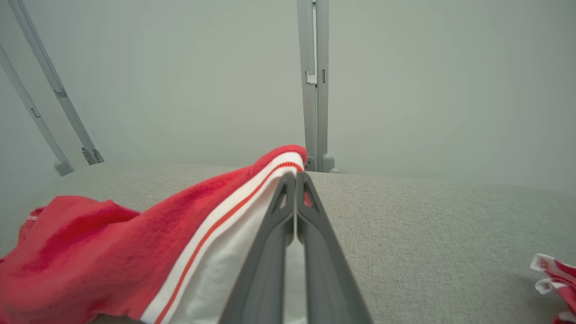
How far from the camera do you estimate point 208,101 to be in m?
0.722

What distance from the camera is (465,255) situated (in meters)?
0.231

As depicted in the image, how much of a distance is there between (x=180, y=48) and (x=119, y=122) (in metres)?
0.448

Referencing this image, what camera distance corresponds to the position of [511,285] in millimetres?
197

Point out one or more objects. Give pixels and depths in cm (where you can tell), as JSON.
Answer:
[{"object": "garment", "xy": [134, 234], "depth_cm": 21.3}, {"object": "cloth", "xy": [555, 279]}]

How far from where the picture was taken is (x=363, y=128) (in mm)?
642

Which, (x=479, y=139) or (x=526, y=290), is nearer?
(x=526, y=290)

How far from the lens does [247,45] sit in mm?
604

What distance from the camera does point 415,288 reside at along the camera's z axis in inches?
8.08

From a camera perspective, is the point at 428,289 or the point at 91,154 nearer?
the point at 428,289

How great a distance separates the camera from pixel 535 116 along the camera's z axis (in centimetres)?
50.4

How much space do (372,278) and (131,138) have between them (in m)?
1.008

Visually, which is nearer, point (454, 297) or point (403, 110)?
point (454, 297)

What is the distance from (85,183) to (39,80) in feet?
2.491

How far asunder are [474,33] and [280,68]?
1.488 ft

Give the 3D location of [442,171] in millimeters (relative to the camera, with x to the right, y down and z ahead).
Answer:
(452, 33, 637)

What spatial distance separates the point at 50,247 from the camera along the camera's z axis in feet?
0.713

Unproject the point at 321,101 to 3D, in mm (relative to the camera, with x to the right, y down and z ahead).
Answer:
(100, -169, 639)
